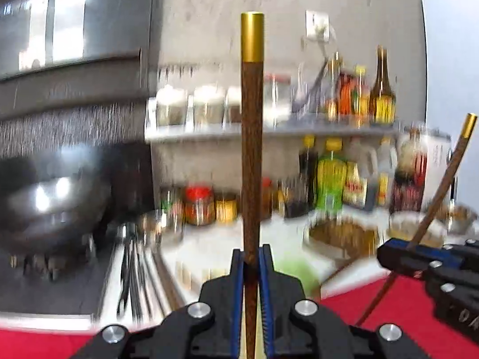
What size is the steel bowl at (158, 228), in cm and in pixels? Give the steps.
Real size ≈ 12.0 cm
Edges: (137, 228), (183, 227)
Size in the image = √((183 - 137)² + (228 - 227)²) = 46 px
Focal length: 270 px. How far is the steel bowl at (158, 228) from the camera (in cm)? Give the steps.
Depth = focal length × real size / size in the image = 270 × 12.0 / 46 = 70.4 cm
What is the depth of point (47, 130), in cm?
61.5
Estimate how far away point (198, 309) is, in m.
0.08
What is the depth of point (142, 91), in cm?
63.9
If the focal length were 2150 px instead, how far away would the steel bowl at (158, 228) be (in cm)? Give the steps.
Depth = focal length × real size / size in the image = 2150 × 12.0 / 46 = 560.9 cm
